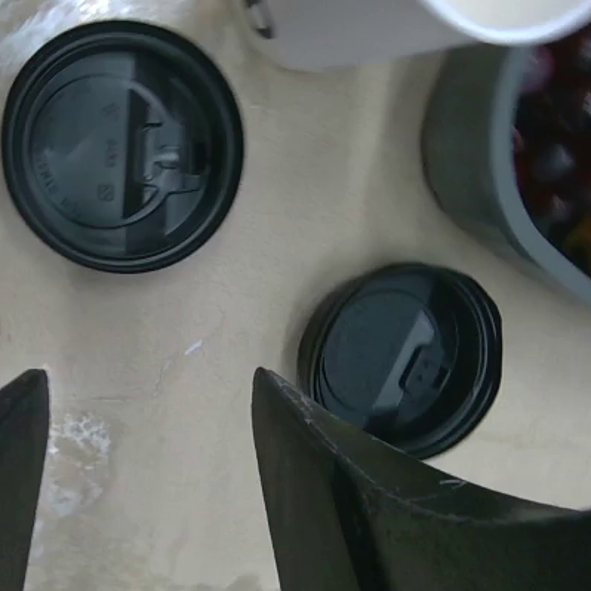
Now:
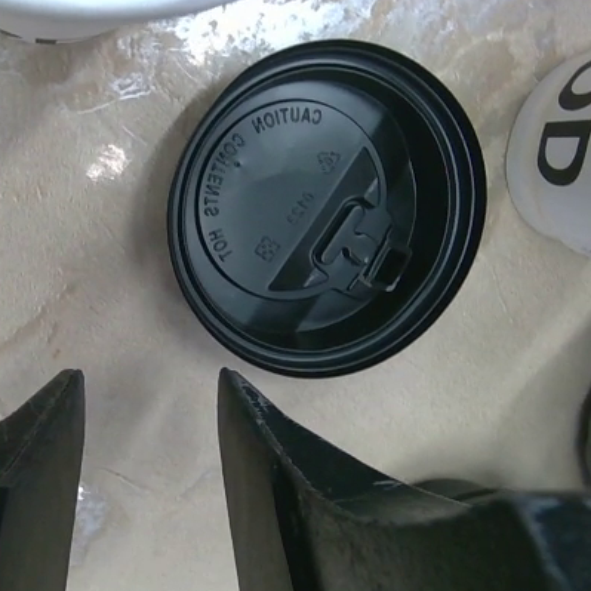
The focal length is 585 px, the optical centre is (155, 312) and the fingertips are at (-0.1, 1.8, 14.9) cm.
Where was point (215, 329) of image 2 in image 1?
[104, 266]
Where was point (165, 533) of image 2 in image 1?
[160, 423]
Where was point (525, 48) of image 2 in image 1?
out of view
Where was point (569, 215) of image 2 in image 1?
[296, 54]
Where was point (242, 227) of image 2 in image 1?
[79, 187]
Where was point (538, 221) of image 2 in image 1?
[289, 64]
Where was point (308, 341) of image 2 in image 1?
[176, 235]
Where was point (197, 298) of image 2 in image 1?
[78, 254]
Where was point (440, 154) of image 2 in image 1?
[183, 63]
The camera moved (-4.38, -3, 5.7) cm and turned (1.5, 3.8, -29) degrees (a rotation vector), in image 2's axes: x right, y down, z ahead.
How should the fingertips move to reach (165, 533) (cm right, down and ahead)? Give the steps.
In image 1: (160, 423)
Lens distortion: small
Without the rotation = (160, 423) rotated by (-1.5, -3.8, 29) degrees = (64, 418)
Shift in y = 418 - 533 = -115 px
Pixels from centre = 418 - 312 = 106 px
Depth = (focal length * move down - pixels from centre * move ahead) / shift = (585 * (-3) - 106 * 5.7) / (-115) = (-1755 - 604.2) / (-115) = -2359.2 / (-115) = 20.5 cm
Right of the camera = (x - centre x) * depth / focal length = (165 - 155) * 20.5 / 585 = 0.4 cm
Down from the camera = (y - centre y) * depth / focal length = (533 - 312) * 20.5 / 585 = 7.7 cm
Offset = (right, down, depth) - fingertips = (0.4, 7.7, 20.5) - (-0.1, 1.8, 14.9) = (0.5, 5.9, 5.6) cm
Would closing now pinch that exact spot? no
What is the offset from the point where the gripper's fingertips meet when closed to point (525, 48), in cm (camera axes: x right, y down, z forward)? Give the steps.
In image 1: out of view, so can't triangulate
Estimated depth ~ 17.8 cm
Right of the camera ~ 11.4 cm
Down from the camera ~ -8.2 cm
Offset = (right, down, depth) - fingertips = (11.4, -8.2, 17.8) - (-0.1, 1.8, 14.9) = (11.5, -10.0, 2.9) cm
Would closing now pinch that exact spot? no
